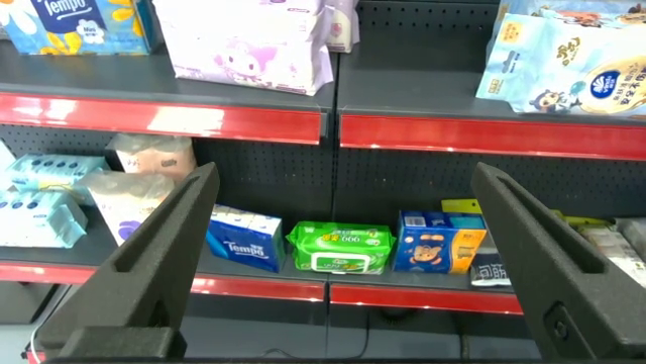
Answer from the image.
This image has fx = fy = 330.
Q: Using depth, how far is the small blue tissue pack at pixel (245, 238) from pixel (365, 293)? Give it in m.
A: Approx. 0.263 m.
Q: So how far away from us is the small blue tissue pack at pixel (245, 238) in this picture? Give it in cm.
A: Approx. 60.0 cm.
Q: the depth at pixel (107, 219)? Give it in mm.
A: Approx. 613 mm.
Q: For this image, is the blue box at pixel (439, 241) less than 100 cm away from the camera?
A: Yes.
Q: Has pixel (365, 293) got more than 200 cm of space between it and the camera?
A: No.
